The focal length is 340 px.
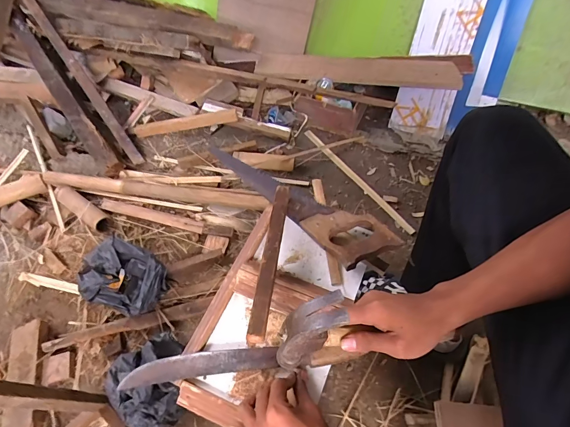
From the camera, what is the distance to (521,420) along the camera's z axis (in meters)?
0.37

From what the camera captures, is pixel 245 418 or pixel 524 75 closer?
pixel 245 418

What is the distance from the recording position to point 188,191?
96.2cm

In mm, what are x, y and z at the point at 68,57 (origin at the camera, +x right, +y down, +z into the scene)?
(-657, -472, 1084)

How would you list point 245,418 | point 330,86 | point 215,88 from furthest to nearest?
1. point 215,88
2. point 330,86
3. point 245,418

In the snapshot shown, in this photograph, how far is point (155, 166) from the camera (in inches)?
41.65

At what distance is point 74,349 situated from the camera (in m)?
0.78

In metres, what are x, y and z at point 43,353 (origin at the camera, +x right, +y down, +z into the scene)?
(-0.538, 0.313, 0.753)

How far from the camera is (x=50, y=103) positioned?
115.2cm

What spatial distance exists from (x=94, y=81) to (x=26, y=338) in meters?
0.86

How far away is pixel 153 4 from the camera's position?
1.21 m

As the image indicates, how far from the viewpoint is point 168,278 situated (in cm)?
85.0

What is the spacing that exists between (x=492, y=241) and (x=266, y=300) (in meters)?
0.32

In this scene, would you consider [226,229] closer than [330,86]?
Yes

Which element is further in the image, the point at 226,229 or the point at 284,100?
the point at 284,100

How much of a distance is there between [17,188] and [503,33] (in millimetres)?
1892

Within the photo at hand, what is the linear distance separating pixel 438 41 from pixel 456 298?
1.11m

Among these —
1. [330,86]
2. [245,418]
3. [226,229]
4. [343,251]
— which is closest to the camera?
[245,418]

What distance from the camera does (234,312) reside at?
0.51 m

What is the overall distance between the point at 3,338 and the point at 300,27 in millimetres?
1210

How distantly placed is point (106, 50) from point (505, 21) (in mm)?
1525

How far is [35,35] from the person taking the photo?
115.2cm

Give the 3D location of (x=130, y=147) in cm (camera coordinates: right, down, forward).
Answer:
(-46.9, -19.9, 106.4)
